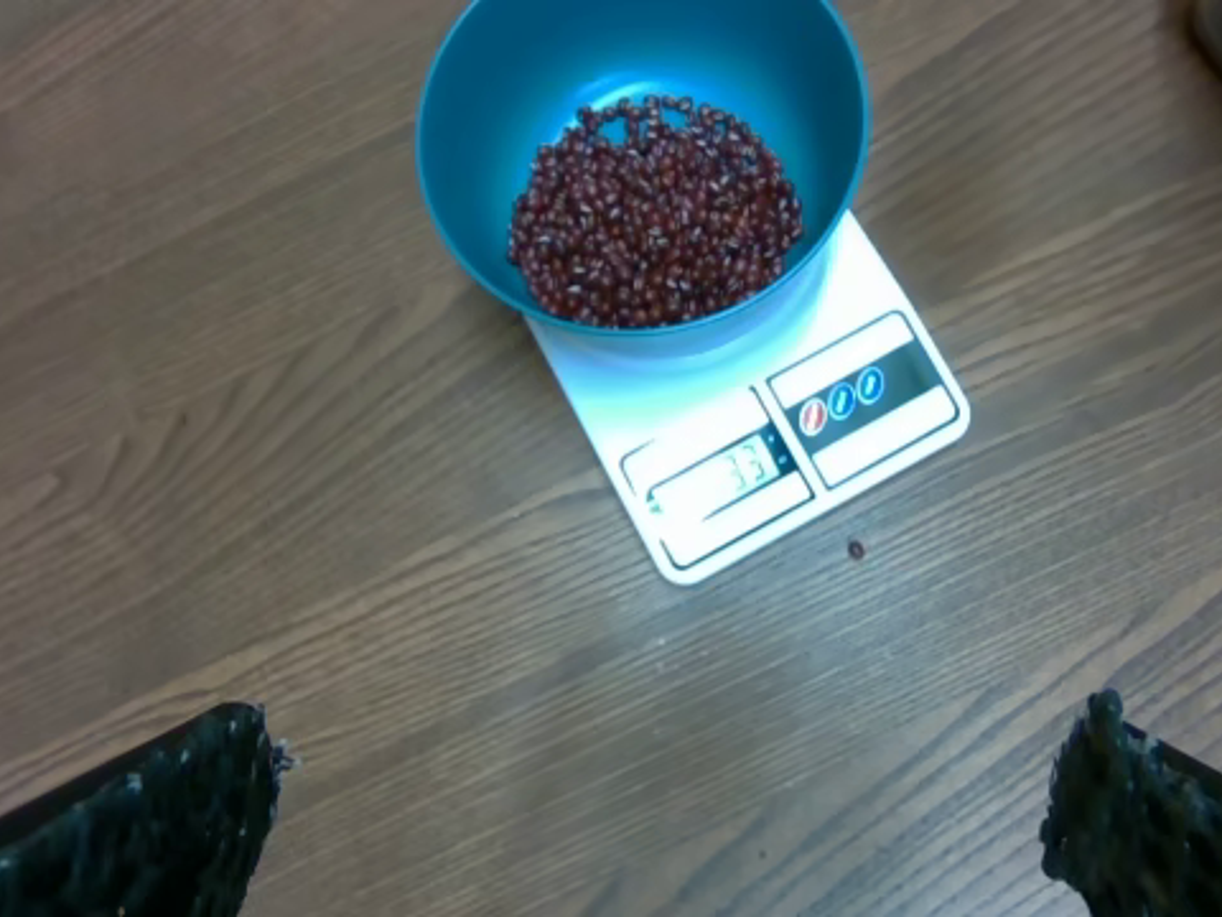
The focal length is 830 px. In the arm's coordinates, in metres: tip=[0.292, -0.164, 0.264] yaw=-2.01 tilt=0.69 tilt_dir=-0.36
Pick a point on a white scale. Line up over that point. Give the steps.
White scale: pixel (790, 436)
Going straight down, the gripper lands at: (714, 684)
Error right in the image ≈ 0.033 m
Error up in the image ≈ 0.105 m
Image right, in the arm's axes = (cos(yaw), sin(yaw)) = (cos(-2.01), sin(-2.01)) = (-0.425, -0.905)
Image up, in the arm's axes = (-sin(yaw), cos(yaw)) = (0.905, -0.425)
Move = error right × image right + error up × image up = 0.033 × (-0.425, -0.905) + 0.105 × (0.905, -0.425) = (0.081, -0.074) m
Target = tip + move = (0.292, -0.164) + (0.081, -0.074) = (0.373, -0.238) m
Length of the move = √(0.081² + (-0.074)²) = 0.110 m
Lined up to begin with (within 0.02 m)? 0.110 ≥ 0.02, so no
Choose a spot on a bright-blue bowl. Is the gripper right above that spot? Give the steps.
Bright-blue bowl: pixel (472, 103)
Going straight down, the gripper lands at: (714, 684)
Error right in the image ≈ -0.096 m
Error up in the image ≈ 0.230 m
Image right, in the arm's axes = (cos(yaw), sin(yaw)) = (cos(-2.01), sin(-2.01)) = (-0.425, -0.905)
Image up, in the arm's axes = (-sin(yaw), cos(yaw)) = (0.905, -0.425)
Move = error right × image right + error up × image up = -0.096 × (-0.425, -0.905) + 0.230 × (0.905, -0.425) = (0.249, -0.011) m
Target = tip + move = (0.292, -0.164) + (0.249, -0.011) = (0.541, -0.175) m
Length of the move = √(0.249² + (-0.011)²) = 0.249 m
Lined up (within 0.02 m)? 0.249 ≥ 0.02, so no
